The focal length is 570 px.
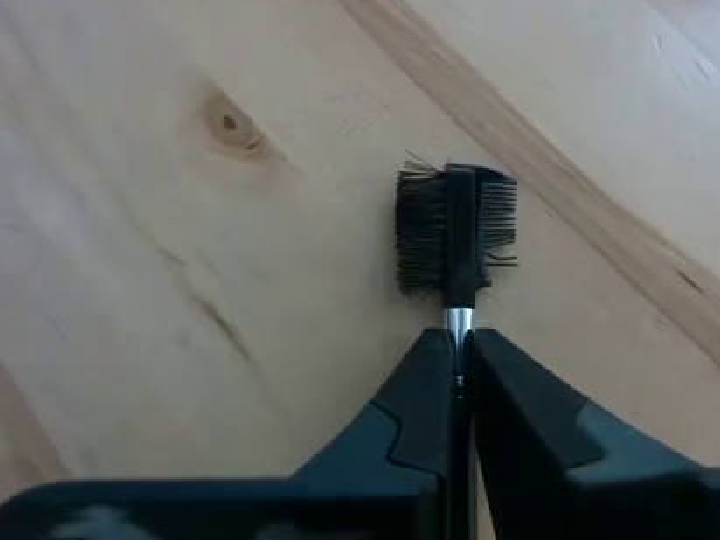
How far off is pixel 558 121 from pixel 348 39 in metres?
0.046

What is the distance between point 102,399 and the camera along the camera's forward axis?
0.336 ft

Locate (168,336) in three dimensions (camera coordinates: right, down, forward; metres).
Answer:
(-0.033, 0.012, 0.104)

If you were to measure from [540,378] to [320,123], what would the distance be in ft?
0.210

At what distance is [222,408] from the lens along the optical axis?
0.102 metres

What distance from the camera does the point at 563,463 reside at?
0.058 metres

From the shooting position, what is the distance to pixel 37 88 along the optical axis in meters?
0.112

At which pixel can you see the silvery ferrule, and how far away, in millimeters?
(456, 325), 102 millimeters

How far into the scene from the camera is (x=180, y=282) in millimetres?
106

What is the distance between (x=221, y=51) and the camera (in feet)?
0.374

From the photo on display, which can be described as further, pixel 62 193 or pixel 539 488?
pixel 62 193

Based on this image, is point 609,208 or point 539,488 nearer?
point 539,488

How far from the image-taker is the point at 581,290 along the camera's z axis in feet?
0.348

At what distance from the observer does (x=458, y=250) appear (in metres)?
0.102

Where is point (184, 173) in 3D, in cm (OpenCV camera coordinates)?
(-3.3, -1.8, 11.0)

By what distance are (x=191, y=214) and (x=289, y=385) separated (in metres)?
0.036

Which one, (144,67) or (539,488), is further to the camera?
(144,67)

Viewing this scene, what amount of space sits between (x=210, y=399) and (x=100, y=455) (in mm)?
20
